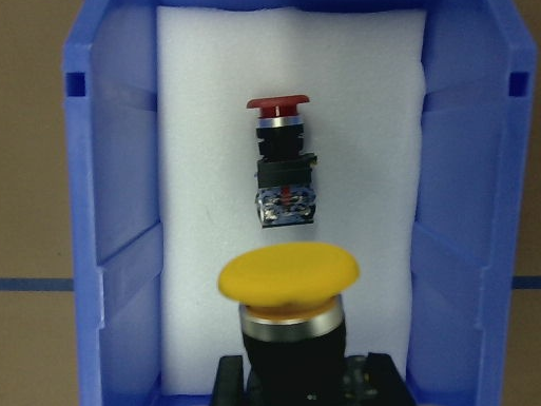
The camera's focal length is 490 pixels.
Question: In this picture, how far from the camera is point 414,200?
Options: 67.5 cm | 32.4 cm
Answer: 32.4 cm

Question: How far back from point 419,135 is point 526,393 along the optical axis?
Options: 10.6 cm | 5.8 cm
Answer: 5.8 cm

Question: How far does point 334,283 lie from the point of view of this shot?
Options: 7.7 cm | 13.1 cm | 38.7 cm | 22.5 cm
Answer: 13.1 cm

